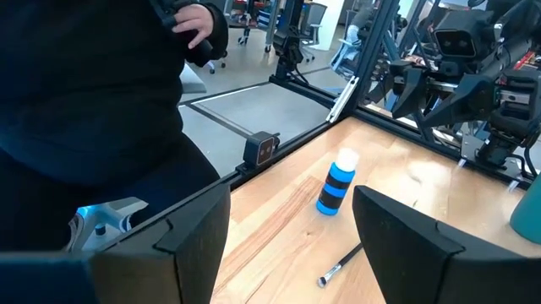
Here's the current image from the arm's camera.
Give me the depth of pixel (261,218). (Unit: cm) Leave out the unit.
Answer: 37.2
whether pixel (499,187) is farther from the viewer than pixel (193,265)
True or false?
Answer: true
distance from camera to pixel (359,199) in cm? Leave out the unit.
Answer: 10.0
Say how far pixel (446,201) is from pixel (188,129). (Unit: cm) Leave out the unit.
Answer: 193.1
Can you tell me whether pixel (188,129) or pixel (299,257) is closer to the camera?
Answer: pixel (299,257)
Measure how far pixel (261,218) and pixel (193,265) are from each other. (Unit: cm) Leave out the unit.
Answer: 31.0
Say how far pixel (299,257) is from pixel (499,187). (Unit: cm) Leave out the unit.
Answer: 54.4
